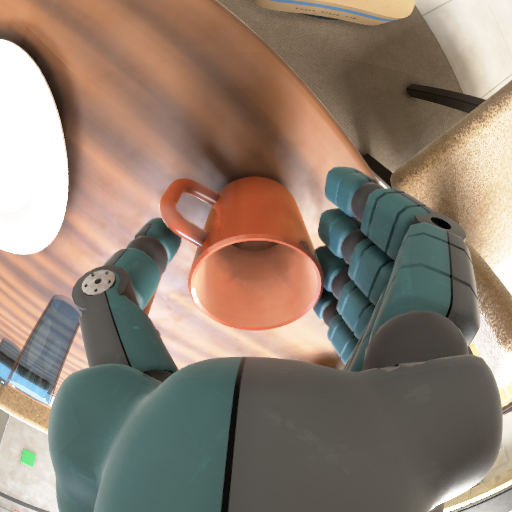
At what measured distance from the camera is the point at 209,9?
12.4 centimetres

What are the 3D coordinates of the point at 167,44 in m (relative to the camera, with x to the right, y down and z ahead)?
(-0.066, -0.157, 0.140)

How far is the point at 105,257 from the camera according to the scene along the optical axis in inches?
10.36

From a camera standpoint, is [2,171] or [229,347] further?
[229,347]

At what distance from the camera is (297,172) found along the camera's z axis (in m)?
0.210

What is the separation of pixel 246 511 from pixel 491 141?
741 mm

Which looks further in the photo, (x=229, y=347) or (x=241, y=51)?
(x=229, y=347)

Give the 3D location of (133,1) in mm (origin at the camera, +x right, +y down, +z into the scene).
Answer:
(-92, -192, 111)

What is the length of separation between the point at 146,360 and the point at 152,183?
0.175 m

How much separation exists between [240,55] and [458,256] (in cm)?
18.5

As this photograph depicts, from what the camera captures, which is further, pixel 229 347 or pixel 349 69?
pixel 349 69

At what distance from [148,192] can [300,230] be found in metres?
0.145

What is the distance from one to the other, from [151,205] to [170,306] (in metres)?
0.143

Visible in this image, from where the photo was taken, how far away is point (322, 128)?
0.186 meters

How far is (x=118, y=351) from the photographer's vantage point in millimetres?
79

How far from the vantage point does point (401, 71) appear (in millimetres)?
690

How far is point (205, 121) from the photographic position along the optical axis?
18.1 cm

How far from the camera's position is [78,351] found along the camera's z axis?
0.409m

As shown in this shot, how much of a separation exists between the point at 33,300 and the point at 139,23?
42.3 cm

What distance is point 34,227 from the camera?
0.214 m

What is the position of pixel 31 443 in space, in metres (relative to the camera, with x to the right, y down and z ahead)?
(-1.401, 1.170, 0.867)

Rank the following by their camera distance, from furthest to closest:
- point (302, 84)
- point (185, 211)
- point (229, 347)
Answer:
point (229, 347) > point (185, 211) > point (302, 84)

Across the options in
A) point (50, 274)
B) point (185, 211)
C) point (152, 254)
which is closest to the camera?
point (152, 254)
